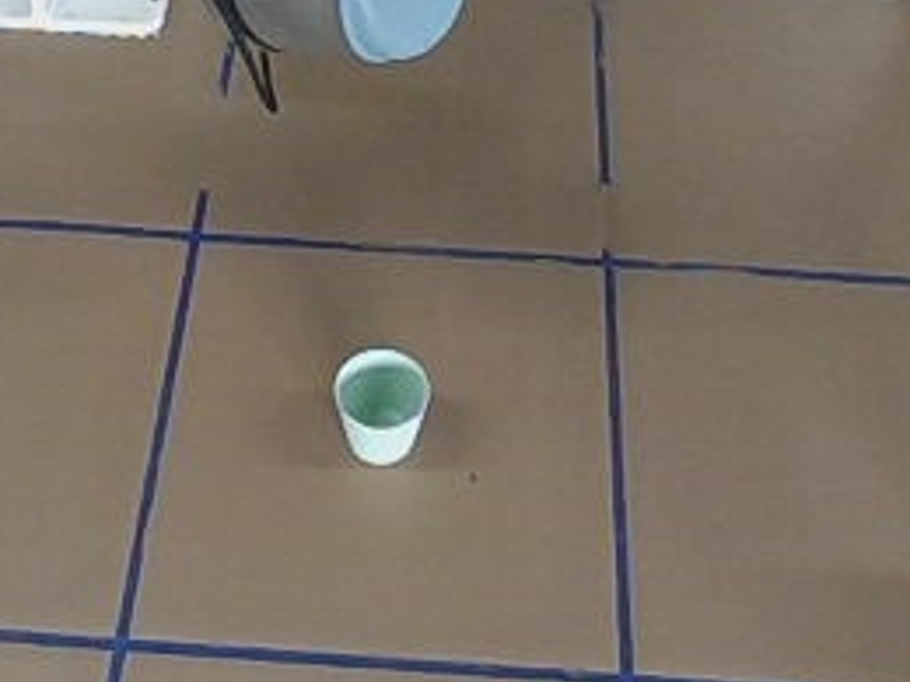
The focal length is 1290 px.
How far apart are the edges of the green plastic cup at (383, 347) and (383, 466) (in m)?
0.102
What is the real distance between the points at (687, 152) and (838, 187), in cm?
15.2
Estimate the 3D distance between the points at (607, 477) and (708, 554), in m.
0.104
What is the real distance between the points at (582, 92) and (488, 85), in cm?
9.9
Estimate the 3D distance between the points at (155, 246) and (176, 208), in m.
0.049
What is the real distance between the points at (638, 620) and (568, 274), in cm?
34.2
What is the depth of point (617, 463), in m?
1.117
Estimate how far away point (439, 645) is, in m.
1.023
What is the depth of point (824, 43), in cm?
140.4
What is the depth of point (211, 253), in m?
1.240
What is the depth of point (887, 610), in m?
1.039
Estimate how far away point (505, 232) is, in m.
1.259
